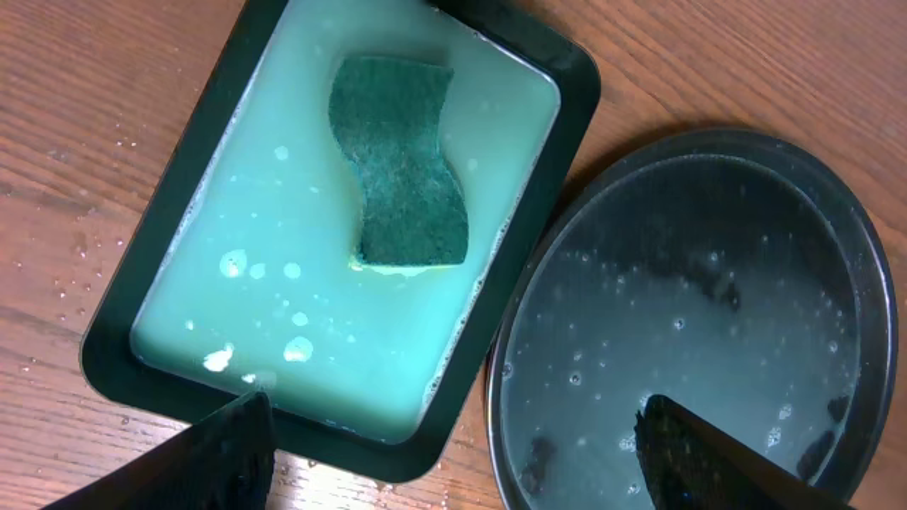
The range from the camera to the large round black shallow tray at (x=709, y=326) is 13.8 in.
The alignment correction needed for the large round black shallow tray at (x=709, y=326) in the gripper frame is 7.6 in to the right and 5.2 in down.
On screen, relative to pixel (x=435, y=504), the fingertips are higher.
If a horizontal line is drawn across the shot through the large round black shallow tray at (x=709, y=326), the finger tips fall below it.
